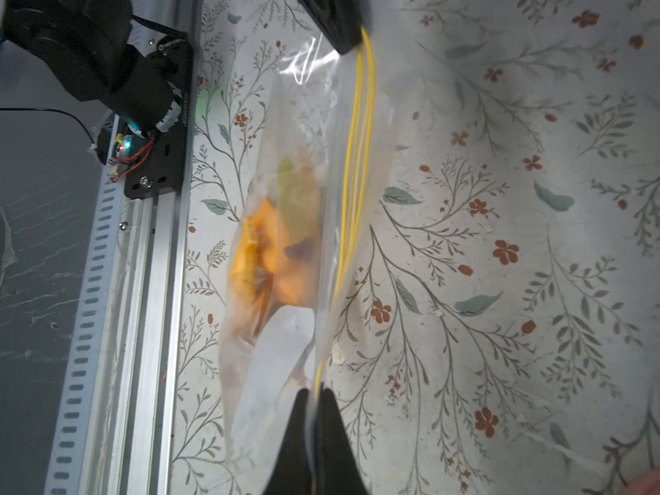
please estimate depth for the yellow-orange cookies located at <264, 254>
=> 23.3 cm.
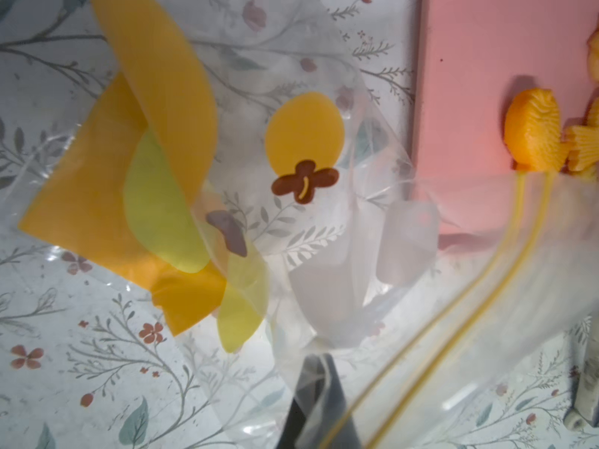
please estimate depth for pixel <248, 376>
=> 16.1 cm.
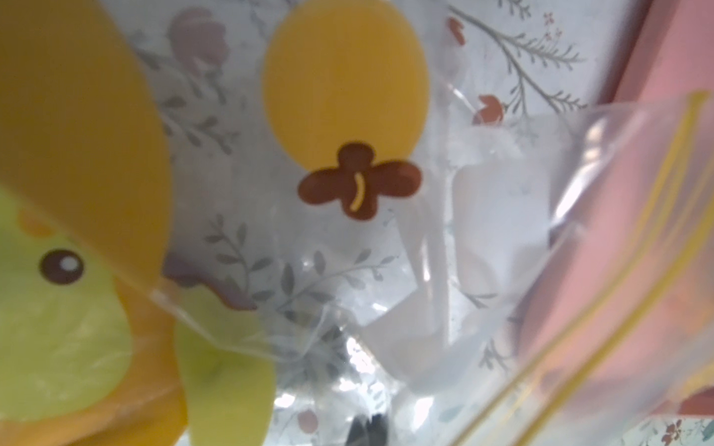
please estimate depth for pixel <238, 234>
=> 8.4 cm.
